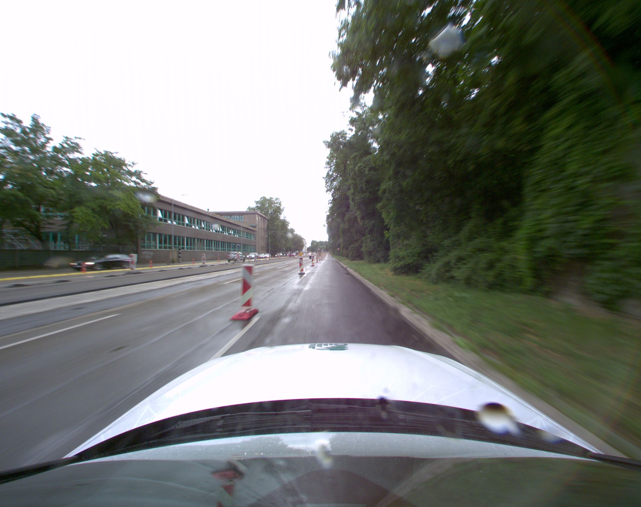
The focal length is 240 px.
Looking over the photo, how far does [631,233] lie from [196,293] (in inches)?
454

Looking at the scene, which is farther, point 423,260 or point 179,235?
point 179,235

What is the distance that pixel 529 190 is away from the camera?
6539mm

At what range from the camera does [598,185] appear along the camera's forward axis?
4823mm

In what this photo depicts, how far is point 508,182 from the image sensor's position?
1027 centimetres

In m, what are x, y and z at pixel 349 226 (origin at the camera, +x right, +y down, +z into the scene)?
(4.61, -4.71, 44.96)

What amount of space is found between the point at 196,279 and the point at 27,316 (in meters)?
8.18

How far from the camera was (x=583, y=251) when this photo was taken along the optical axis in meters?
5.12

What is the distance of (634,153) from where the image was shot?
4.45 meters

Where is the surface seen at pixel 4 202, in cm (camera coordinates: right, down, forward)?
(-2496, -381, 1867)

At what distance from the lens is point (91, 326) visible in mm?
4977

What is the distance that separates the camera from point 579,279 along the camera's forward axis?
208 inches

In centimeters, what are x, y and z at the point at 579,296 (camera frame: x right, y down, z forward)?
(568, 97, 537)

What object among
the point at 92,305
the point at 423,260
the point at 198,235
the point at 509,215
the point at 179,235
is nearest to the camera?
the point at 92,305

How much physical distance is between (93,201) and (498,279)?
34.1m

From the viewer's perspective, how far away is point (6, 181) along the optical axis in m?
20.0

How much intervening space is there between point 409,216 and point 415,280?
10.2 feet

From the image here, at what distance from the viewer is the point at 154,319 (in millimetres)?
5529

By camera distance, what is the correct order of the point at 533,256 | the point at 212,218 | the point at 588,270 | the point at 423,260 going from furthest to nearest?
1. the point at 212,218
2. the point at 423,260
3. the point at 533,256
4. the point at 588,270

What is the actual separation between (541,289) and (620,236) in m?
2.22

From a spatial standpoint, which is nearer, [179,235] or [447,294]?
[447,294]

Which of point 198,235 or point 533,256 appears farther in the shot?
point 198,235

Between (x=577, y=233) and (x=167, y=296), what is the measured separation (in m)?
11.6
